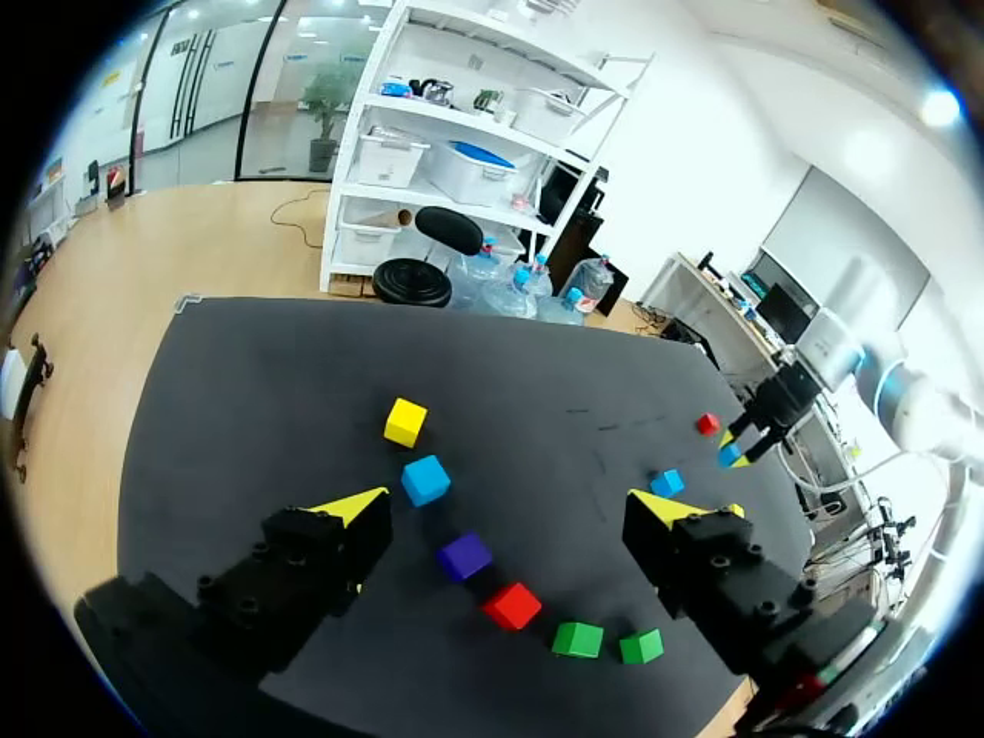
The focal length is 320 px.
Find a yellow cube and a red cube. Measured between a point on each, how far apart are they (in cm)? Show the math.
Yellow cube: at (405, 422), depth ≈ 27.6 cm
Red cube: at (514, 606), depth ≈ 20.2 cm
Difference in the image plane ≈ 16.6 cm
Depth difference = 27.6 - 20.2 = 7.4 cm
Straight-line distance = √(difference in the image plane² + depth difference²) = √(16.6² + 7.4²) = 18.2 cm
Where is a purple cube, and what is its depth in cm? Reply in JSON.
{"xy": [463, 557], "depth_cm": 21.7}
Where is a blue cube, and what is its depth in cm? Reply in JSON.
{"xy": [425, 480], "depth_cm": 24.7}
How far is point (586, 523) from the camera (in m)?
0.31
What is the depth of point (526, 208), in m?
1.57
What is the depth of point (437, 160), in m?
1.26
